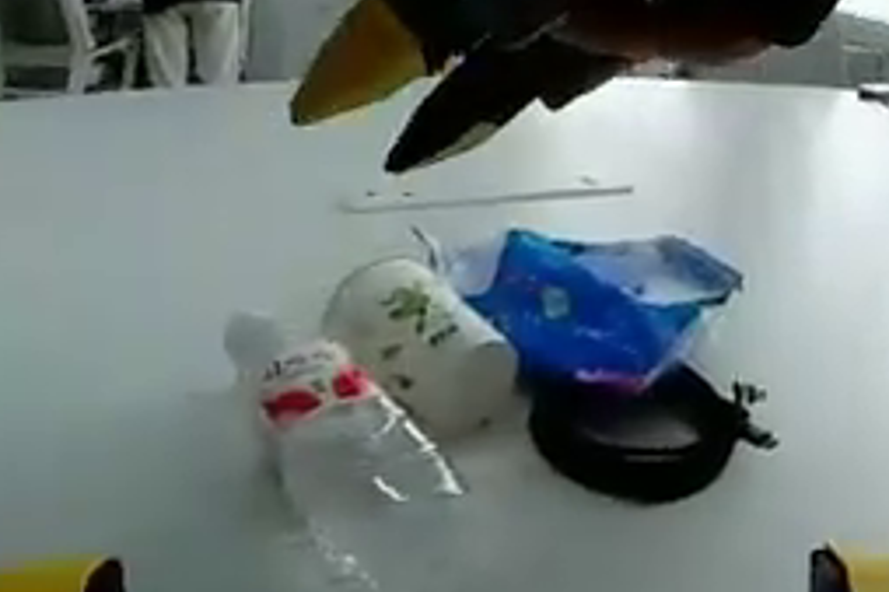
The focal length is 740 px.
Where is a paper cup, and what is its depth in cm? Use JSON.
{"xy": [418, 345], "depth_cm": 34.2}
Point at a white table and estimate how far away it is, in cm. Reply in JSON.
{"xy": [26, 422], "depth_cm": 32.2}
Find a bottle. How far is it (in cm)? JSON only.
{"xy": [341, 474], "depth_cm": 26.2}
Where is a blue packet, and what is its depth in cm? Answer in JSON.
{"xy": [589, 303], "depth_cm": 40.7}
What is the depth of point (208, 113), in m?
0.94
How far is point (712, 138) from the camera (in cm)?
98.7
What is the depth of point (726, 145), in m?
0.96
